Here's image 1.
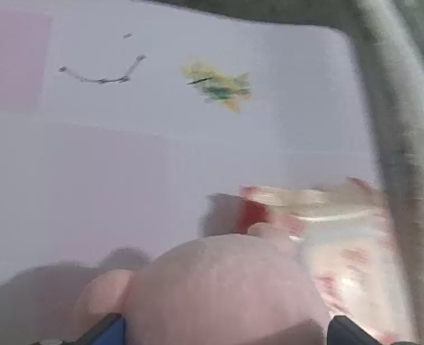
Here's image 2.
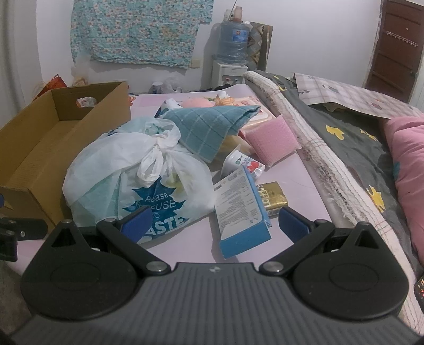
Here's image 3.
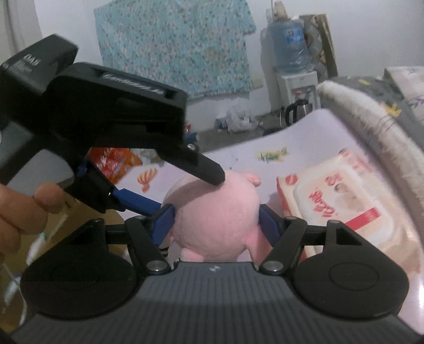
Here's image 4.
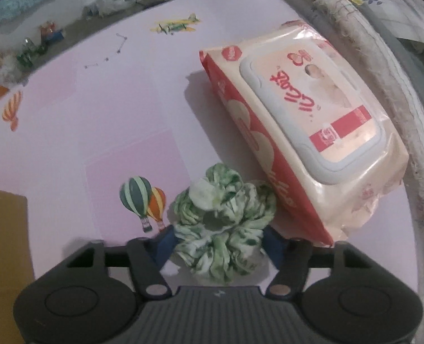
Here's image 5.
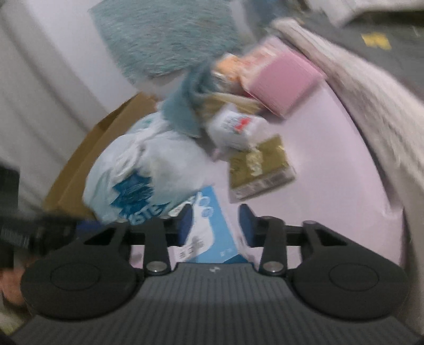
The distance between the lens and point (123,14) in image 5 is 1.502 m.
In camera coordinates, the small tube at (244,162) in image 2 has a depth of 0.363 m.
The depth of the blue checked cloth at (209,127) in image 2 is 0.335 m.
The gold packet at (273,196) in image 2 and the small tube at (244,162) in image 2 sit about 0.084 m from each other.
